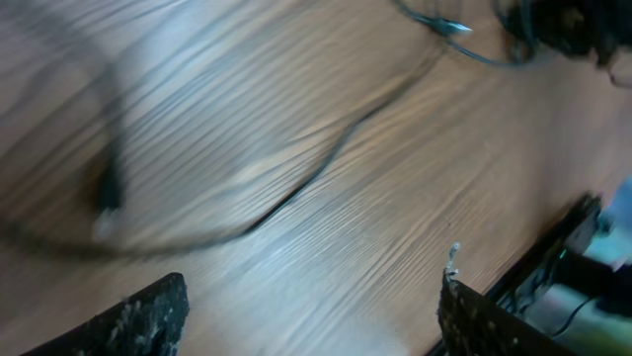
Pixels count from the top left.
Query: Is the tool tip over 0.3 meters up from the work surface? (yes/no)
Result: no
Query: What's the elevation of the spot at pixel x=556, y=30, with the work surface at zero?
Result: 0.05 meters
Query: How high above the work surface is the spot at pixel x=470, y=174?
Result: 0.00 meters
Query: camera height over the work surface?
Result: 0.25 meters
